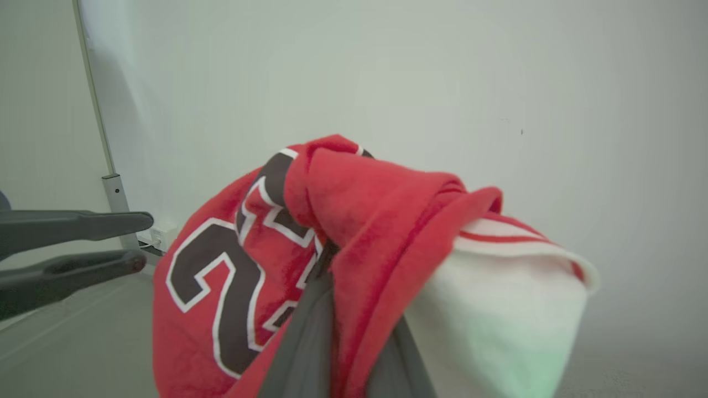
### Range to pixel 237,114, in inches?
Roughly 26.9 inches

### What's the distance to pixel 305,59 from the camera position, in inches?
Roughly 22.3 inches

### Which of pixel 118,122 or pixel 328,33 is the shorter distance from the camera?
Pixel 328,33

### Work out how much farther pixel 462,58 lies from the camera than pixel 163,313 does. I need it in inches.
Roughly 14.2 inches

### Give me the depth of pixel 353,52. I need it in inches.
Roughly 20.7 inches

### What's the distance between pixel 305,59 and pixel 163,313, in inches?
Roughly 23.6 inches

